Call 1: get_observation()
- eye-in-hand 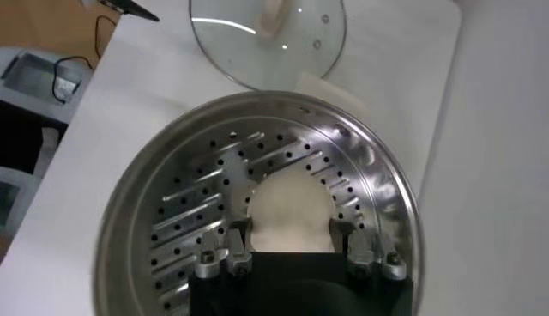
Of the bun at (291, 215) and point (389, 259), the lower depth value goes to point (389, 259).
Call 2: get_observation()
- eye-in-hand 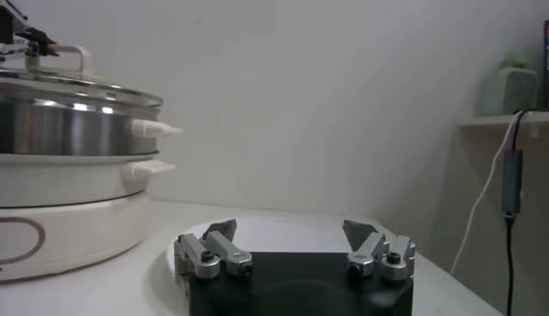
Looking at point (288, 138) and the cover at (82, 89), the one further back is point (288, 138).
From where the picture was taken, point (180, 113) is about 730 mm away.
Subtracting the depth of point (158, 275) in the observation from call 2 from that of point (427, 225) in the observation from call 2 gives 431 mm.
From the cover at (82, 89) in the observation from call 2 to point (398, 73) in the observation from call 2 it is 700 mm.
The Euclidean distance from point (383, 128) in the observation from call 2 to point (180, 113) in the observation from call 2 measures 536 mm.
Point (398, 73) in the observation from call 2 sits 745 mm from the camera.
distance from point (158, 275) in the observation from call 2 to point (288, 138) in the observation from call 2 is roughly 470 mm
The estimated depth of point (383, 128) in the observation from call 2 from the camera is 761 mm.
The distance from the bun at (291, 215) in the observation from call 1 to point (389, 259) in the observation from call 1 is 88 mm.
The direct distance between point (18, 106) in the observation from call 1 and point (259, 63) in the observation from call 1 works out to 733 mm.
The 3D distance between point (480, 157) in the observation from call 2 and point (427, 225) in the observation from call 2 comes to 240 mm.
